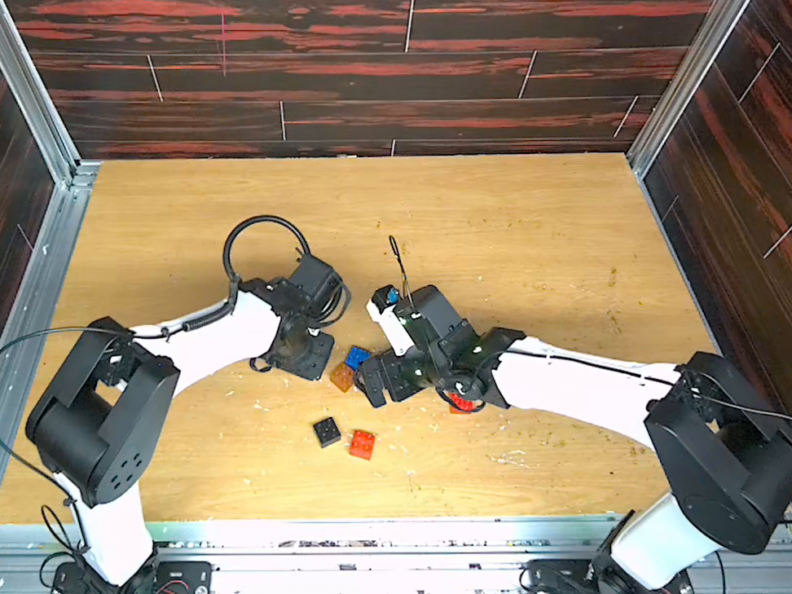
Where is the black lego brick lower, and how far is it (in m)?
(325, 430), 0.871 m
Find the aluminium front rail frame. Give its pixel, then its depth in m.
(287, 587), 0.769 m
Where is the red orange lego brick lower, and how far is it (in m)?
(362, 445), 0.857 m
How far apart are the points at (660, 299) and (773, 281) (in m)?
0.175
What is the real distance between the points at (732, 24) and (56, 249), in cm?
124.0
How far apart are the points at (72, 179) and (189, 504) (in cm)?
71.0
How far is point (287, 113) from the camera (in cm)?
116.0
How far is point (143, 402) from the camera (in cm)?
47.4
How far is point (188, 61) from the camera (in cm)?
105.4
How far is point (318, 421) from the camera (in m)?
0.891
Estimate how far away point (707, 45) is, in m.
1.008
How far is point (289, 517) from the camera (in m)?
0.811
